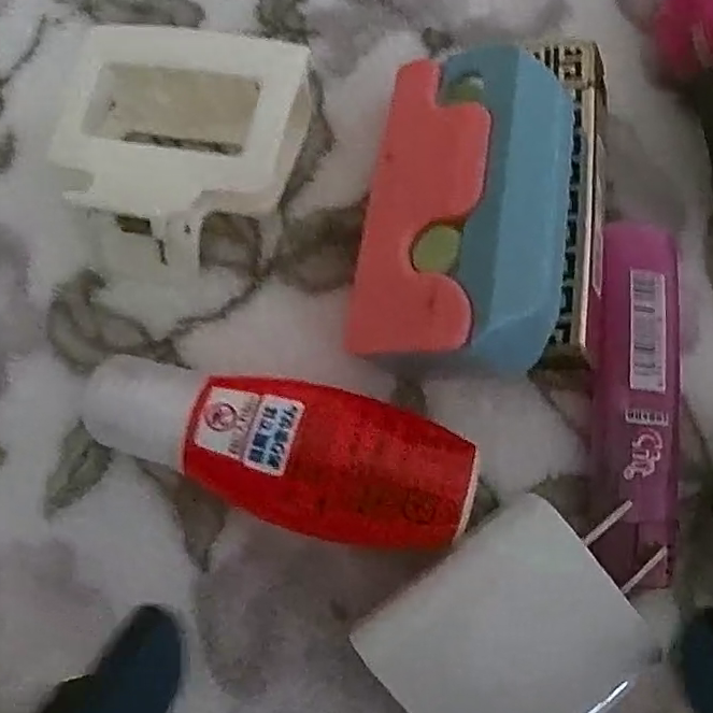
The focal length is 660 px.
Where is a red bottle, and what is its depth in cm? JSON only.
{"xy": [324, 462], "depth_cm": 11.3}
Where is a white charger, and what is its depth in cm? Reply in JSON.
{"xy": [515, 642], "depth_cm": 10.6}
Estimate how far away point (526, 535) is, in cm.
11.0
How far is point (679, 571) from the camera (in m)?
0.138
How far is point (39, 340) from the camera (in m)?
0.125
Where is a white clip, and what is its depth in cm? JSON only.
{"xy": [181, 127], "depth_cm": 12.9}
